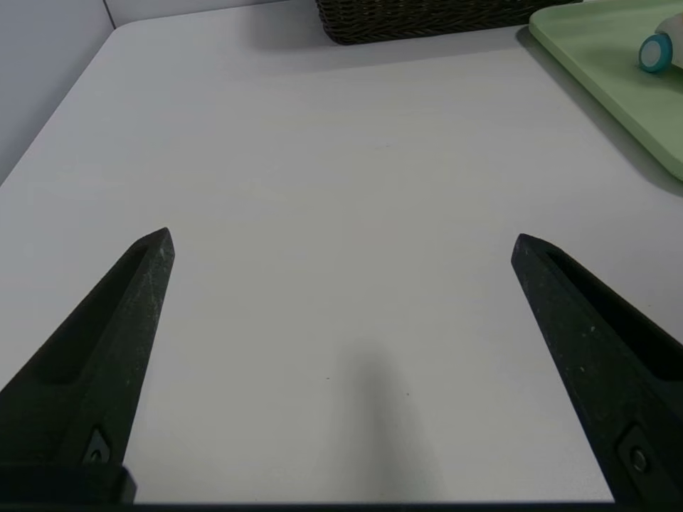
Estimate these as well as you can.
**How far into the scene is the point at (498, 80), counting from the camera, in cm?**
Close to 37.1cm.

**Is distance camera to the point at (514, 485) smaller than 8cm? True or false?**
False.

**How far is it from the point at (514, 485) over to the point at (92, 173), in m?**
I'd say 0.323m.

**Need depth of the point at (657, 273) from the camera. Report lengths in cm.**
I'd say 22.7cm.

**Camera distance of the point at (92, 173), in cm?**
Around 32.3cm.

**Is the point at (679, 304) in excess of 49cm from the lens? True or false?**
False.

